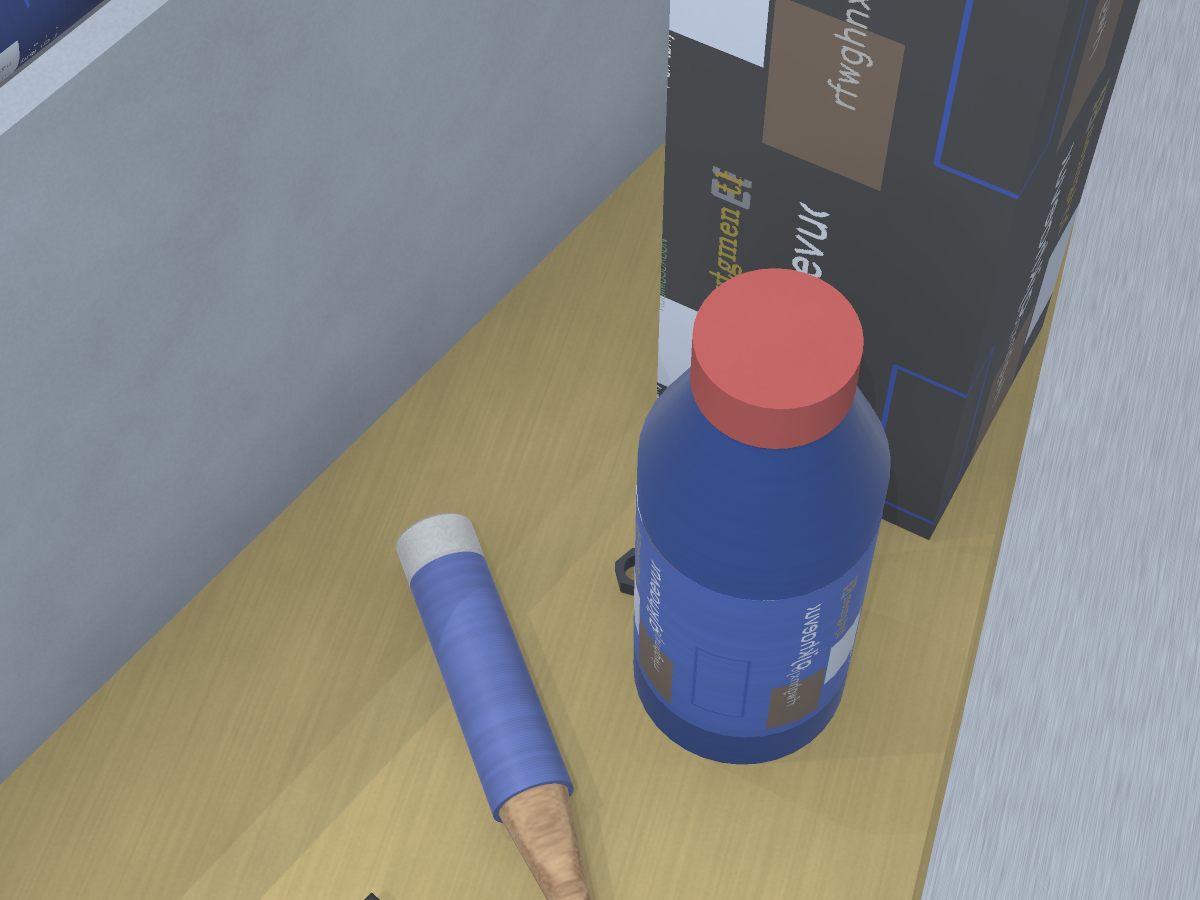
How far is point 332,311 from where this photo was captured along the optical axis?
47.4cm

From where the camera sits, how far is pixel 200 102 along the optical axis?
1.281ft

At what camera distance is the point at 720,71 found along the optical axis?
0.408 meters

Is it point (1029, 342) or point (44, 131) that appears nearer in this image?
point (44, 131)

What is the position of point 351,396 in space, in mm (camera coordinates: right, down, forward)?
(-59, -13, 505)

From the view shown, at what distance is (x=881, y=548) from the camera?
1.652 ft

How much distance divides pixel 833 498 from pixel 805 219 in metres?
0.068

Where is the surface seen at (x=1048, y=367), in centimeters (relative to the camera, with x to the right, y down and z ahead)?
(29.7, -5.5, 141.8)

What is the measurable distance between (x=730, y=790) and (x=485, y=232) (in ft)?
0.476

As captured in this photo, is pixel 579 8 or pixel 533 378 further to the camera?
pixel 533 378

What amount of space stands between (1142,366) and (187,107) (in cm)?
111.8

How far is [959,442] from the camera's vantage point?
47.5 cm

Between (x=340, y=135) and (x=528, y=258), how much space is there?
11.2 centimetres

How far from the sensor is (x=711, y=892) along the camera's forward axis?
0.460 meters

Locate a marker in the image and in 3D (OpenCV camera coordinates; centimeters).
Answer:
(495,699), at (-2.3, 5.4, 46.3)

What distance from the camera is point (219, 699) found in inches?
19.05

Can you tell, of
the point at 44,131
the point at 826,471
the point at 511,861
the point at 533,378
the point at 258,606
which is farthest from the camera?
the point at 533,378

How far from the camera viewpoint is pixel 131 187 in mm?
388
